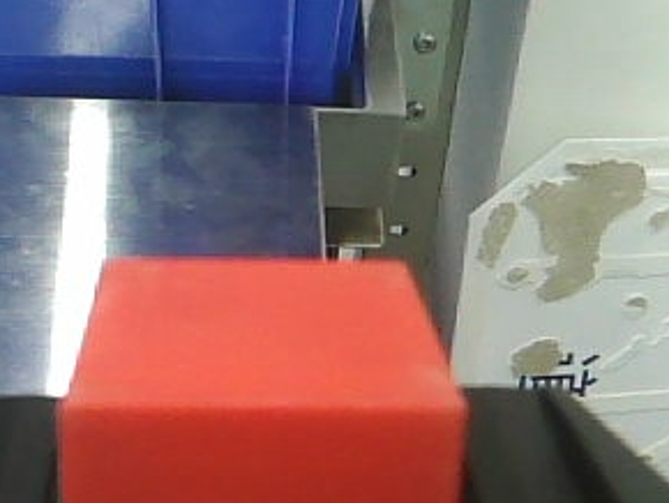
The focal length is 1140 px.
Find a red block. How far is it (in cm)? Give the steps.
Pixel: (264, 411)
Edge pixels: (62, 497), (457, 500)
Size in the image = √((457 − 62)² + (500 − 497)²) = 395 px
Real size ≈ 3.0 cm
Depth = focal length × real size / size in the image = 1140 × 3.0 / 395 = 8.7 cm
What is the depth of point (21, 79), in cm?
57.2
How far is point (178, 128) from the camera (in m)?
0.54
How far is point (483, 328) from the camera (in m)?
0.90
